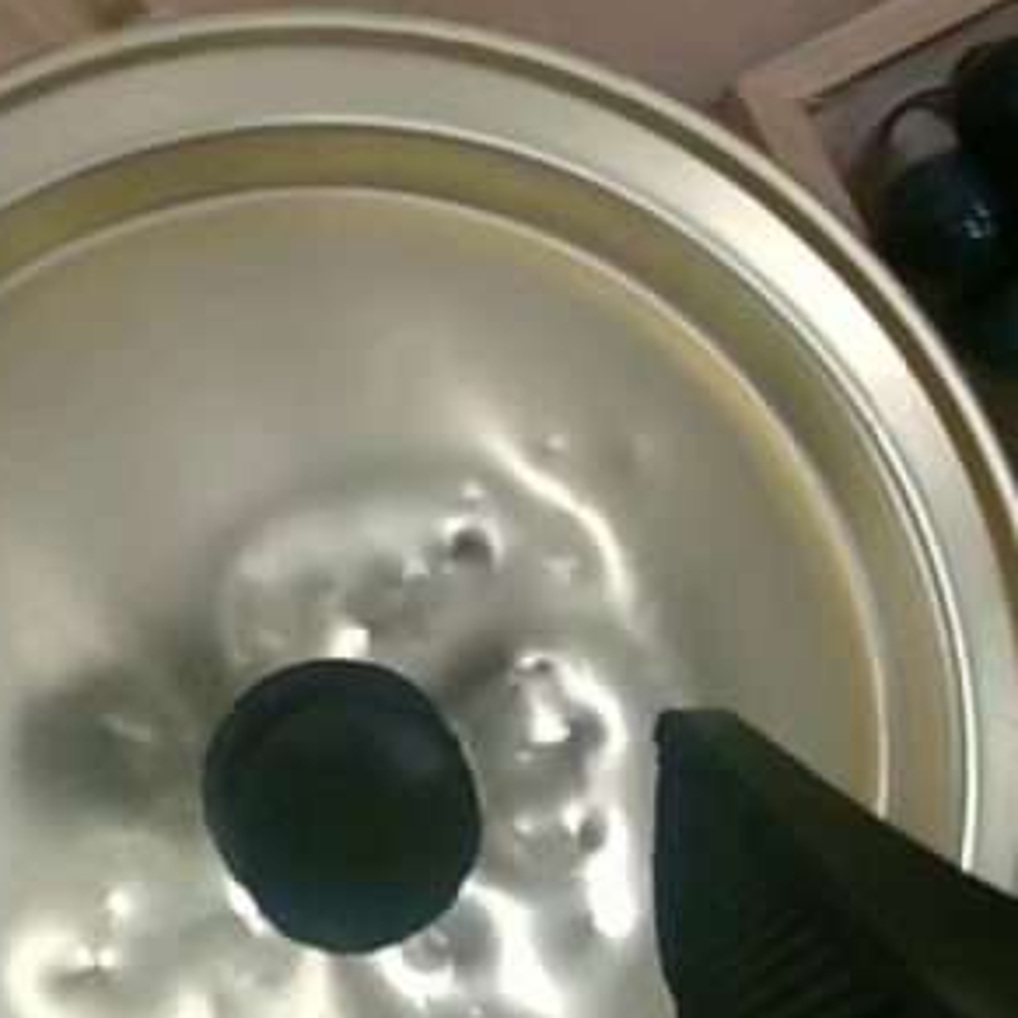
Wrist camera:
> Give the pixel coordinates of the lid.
(89, 564)
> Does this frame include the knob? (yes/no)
Yes
